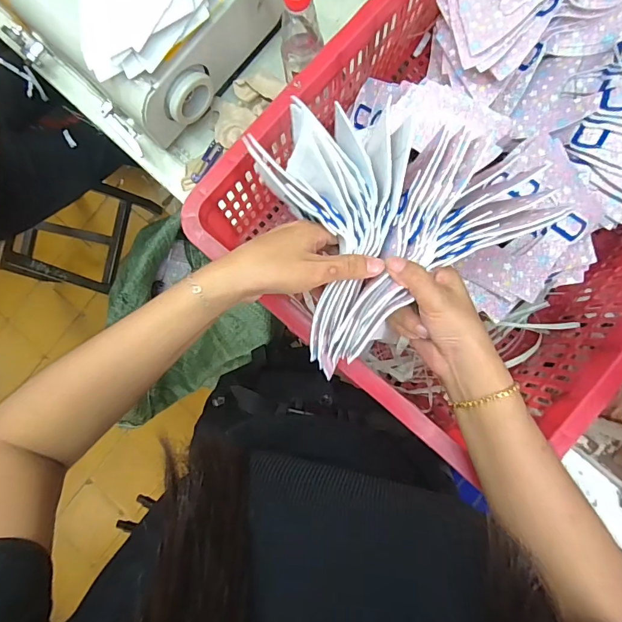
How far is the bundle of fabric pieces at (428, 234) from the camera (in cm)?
33.3
